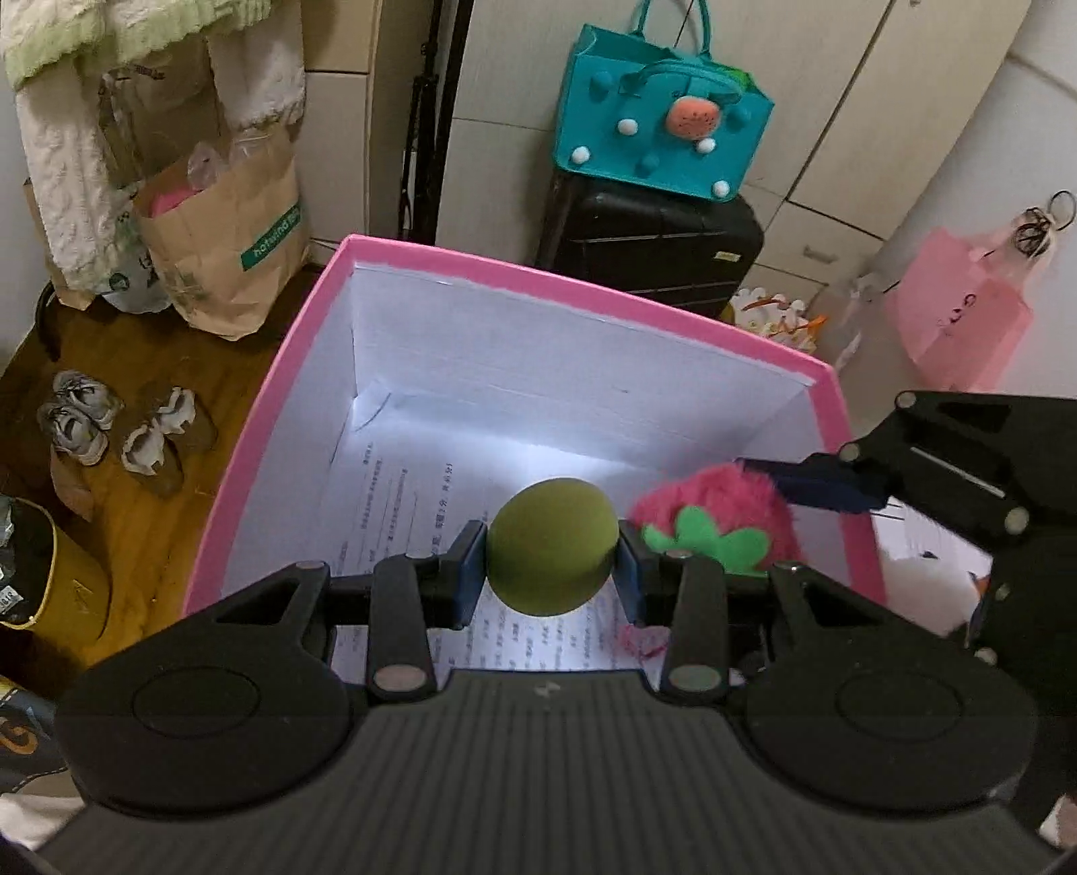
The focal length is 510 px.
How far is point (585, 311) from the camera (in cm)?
18.2
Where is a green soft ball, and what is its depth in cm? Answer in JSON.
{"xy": [551, 542], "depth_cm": 12.4}
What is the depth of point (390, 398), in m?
0.234
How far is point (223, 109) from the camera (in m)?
0.661
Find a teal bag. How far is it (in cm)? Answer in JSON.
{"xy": [645, 114], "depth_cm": 58.9}
